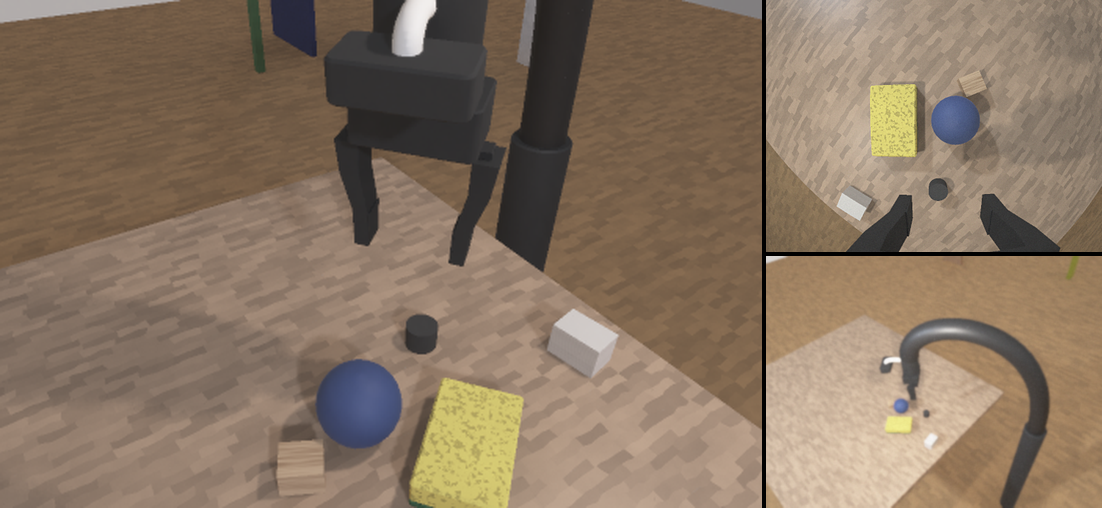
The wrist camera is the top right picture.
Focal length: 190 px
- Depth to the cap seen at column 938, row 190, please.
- 10.7 inches
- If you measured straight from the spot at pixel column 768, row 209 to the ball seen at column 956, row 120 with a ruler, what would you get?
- 74.1 inches
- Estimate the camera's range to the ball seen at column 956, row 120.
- 8.6 inches
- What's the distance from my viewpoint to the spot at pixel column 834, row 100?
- 11.1 inches
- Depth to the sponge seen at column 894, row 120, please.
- 10.1 inches
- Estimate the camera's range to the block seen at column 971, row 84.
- 10.2 inches
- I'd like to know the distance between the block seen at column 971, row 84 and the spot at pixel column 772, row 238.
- 86.4 inches
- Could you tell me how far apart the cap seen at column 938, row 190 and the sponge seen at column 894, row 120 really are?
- 4.8 inches
